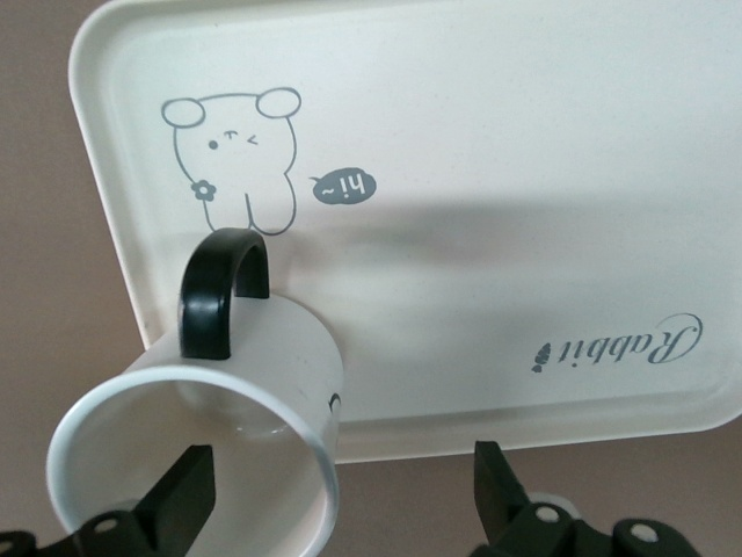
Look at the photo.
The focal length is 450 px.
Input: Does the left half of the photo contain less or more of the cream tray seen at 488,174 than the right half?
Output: less
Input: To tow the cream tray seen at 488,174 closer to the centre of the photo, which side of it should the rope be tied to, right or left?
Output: left
